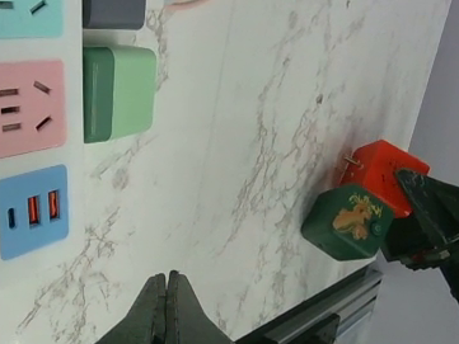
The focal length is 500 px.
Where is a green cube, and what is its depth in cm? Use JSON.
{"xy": [120, 72], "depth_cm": 21.6}
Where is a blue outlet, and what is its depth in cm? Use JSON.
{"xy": [29, 199], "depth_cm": 19.8}
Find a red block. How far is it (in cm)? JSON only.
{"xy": [376, 161], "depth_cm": 51.1}
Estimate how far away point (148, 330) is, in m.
0.10
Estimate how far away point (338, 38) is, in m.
0.44
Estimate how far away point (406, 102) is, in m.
0.65
